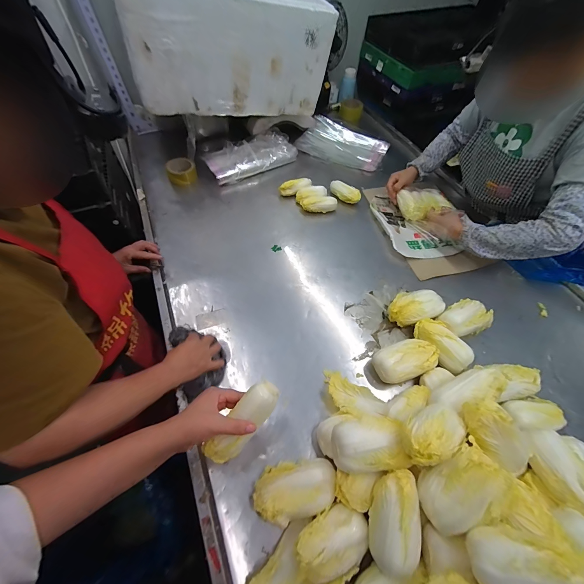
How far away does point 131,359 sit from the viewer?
0.603m

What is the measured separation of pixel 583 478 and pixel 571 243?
1.609 ft

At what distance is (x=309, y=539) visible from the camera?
0.419 meters

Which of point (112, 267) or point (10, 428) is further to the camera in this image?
point (112, 267)

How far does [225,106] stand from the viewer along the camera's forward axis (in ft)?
2.994

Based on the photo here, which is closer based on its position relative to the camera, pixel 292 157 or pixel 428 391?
pixel 428 391

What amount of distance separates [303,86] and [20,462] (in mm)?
1160

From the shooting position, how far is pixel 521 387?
1.899 ft

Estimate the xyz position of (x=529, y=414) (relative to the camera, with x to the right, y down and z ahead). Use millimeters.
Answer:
(478, 247, 558)

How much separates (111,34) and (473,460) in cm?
153.4

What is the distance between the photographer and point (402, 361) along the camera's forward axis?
1.957 feet

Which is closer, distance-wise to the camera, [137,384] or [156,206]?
[137,384]

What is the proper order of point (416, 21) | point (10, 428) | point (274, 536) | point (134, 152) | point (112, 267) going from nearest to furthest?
point (10, 428)
point (274, 536)
point (112, 267)
point (134, 152)
point (416, 21)

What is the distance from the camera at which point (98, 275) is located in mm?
481

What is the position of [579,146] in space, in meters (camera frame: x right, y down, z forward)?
(0.637, -0.321, 0.614)

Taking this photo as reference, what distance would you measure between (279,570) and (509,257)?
86.2cm

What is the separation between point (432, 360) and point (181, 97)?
1009 mm

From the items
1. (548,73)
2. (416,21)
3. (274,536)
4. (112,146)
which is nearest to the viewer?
(274,536)

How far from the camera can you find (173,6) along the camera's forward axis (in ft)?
2.134

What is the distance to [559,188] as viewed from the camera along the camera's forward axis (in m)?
0.649

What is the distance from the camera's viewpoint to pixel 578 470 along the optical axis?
0.457 metres

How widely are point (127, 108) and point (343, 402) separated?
1.334 m

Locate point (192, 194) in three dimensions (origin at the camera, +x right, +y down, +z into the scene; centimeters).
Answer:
(-35.4, -34.9, 98.9)
